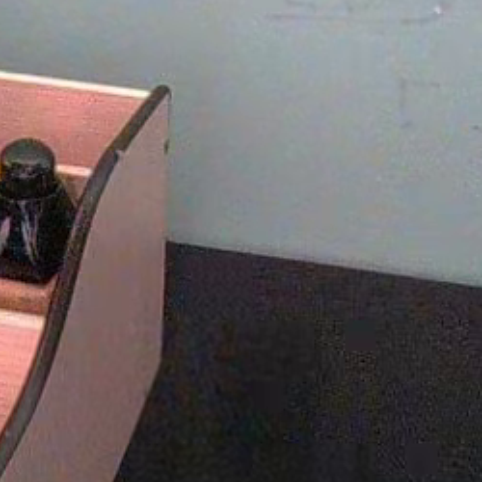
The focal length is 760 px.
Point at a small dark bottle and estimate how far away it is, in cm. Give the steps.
Location: (27, 213)
Edges: (10, 278), (47, 146)
Size in the image = √((47 − 10)² + (278 − 146)²) = 137 px
True size ≈ 4.2 cm
Depth = focal length × true size ÷ size in the image = 760 × 4.2 ÷ 137 = 23.3 cm
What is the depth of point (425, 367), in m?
0.389
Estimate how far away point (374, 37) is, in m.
0.392
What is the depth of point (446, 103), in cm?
40.6
